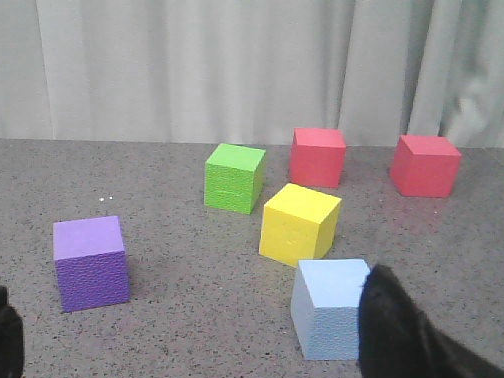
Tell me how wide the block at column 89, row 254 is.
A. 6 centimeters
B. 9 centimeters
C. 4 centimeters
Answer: A
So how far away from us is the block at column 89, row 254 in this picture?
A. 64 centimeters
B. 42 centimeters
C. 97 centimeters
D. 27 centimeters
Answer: B
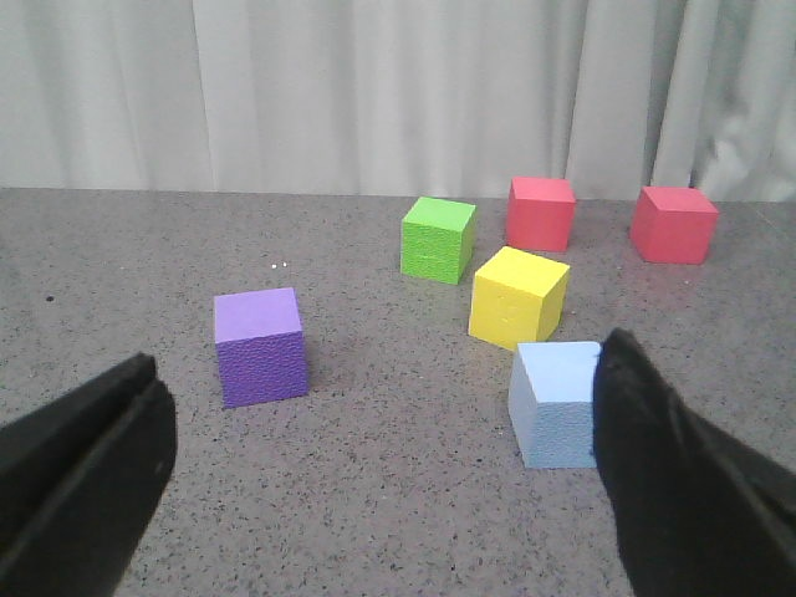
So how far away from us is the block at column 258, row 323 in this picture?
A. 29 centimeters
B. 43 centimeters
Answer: B
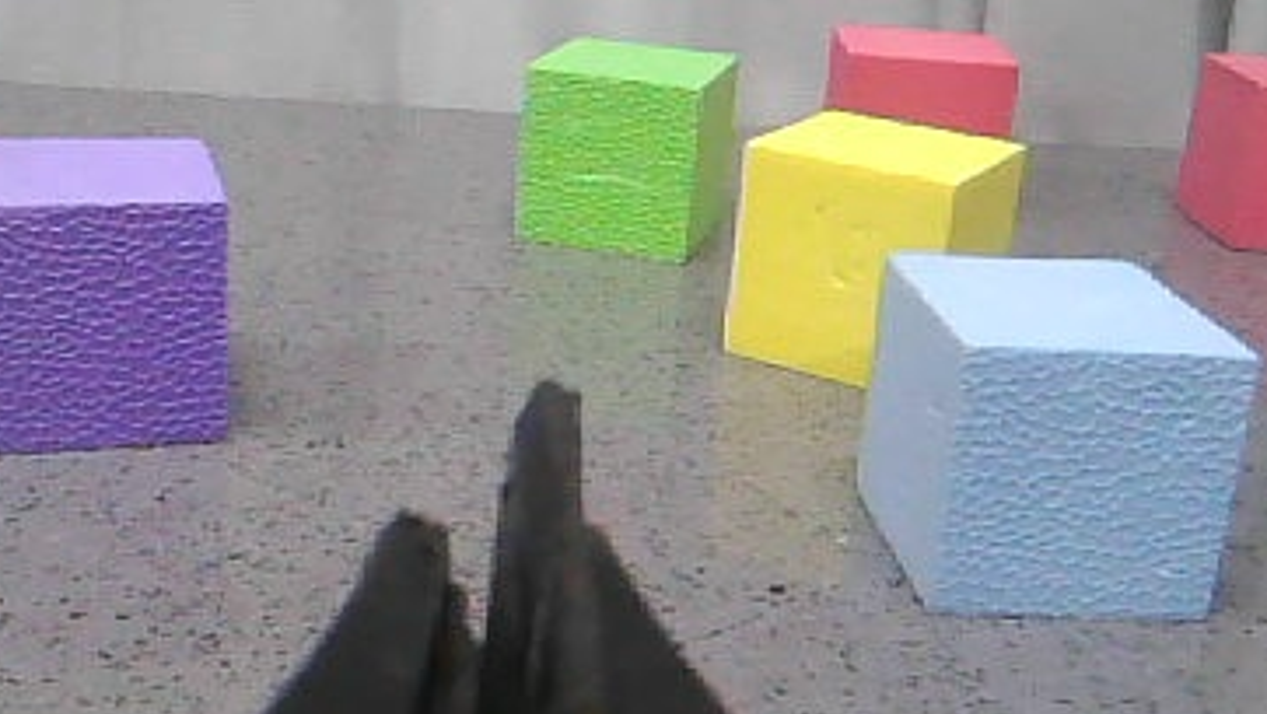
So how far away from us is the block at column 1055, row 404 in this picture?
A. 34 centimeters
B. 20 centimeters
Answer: A
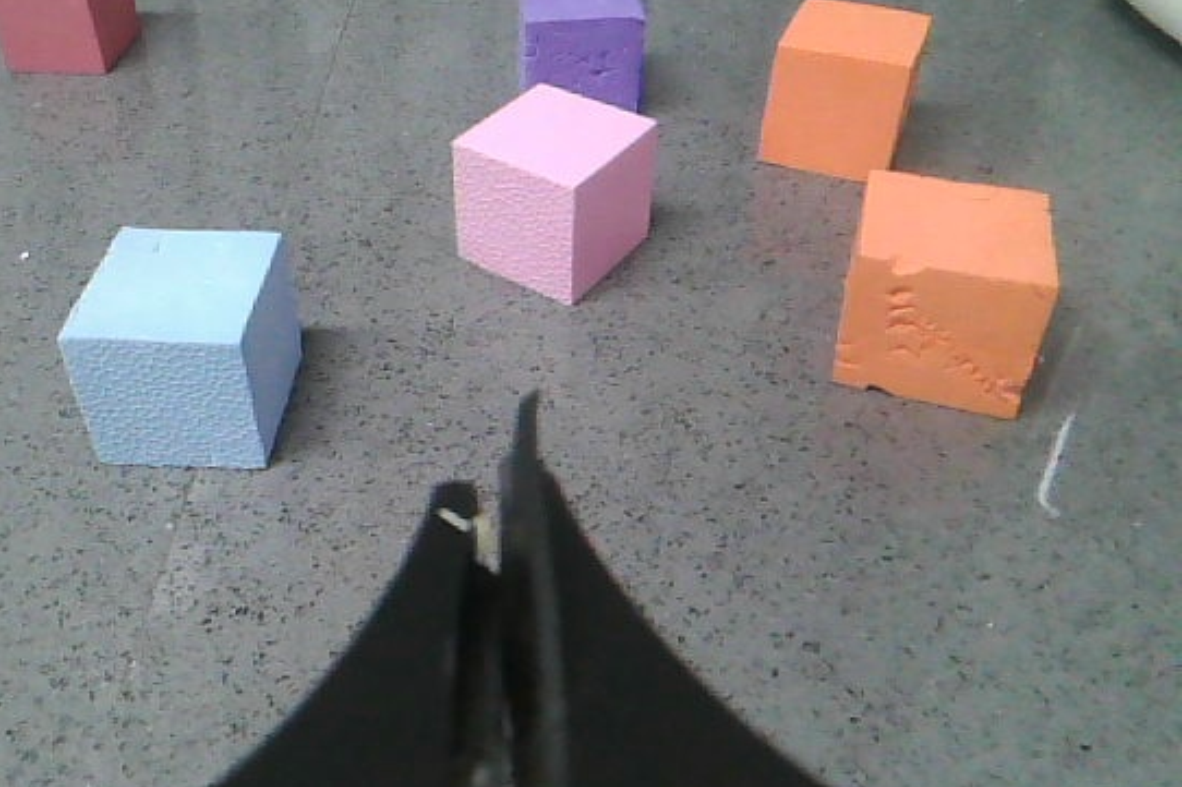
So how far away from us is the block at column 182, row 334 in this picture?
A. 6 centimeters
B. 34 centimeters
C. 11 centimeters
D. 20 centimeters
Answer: B
